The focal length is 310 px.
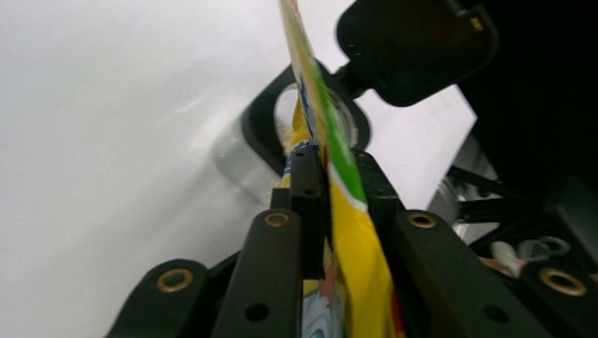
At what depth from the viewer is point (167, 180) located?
8.42 inches

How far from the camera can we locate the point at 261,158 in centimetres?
17.5

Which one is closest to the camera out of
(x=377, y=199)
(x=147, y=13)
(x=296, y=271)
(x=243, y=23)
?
(x=296, y=271)

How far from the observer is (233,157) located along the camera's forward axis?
0.789ft

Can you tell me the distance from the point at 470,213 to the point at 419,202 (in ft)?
4.242

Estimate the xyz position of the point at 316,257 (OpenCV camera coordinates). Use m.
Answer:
(0.005, 0.024, 0.084)

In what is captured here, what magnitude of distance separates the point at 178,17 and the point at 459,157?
1502 millimetres

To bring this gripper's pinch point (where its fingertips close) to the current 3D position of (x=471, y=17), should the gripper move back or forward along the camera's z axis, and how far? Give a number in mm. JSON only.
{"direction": "forward", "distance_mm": 42}

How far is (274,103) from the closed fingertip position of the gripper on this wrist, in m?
0.077

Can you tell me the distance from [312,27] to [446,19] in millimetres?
174

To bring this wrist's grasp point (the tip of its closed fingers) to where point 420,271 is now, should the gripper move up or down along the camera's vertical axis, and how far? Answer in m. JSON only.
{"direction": "down", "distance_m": 0.019}

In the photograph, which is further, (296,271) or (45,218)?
(45,218)

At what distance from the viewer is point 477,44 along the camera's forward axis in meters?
0.159

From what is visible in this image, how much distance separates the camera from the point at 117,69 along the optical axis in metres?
0.210

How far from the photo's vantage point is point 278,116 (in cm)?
17.4

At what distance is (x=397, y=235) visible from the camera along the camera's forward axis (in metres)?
0.073

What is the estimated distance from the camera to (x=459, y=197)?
4.858 ft

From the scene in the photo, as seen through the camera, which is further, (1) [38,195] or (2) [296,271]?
(1) [38,195]

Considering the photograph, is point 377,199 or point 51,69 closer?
point 377,199

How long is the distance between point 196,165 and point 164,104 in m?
0.050

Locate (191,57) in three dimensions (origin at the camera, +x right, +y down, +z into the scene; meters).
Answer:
(-0.084, -0.088, 0.238)

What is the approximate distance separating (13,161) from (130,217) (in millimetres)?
69

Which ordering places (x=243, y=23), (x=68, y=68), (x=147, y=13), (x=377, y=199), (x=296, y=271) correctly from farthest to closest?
(x=243, y=23)
(x=147, y=13)
(x=68, y=68)
(x=377, y=199)
(x=296, y=271)

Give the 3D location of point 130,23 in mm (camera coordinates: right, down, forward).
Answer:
(-122, -106, 220)

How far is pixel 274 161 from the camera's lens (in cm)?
17.0

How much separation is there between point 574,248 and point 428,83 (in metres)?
0.295

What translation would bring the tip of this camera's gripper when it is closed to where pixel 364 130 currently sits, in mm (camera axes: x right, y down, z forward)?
(34, -28, 93)
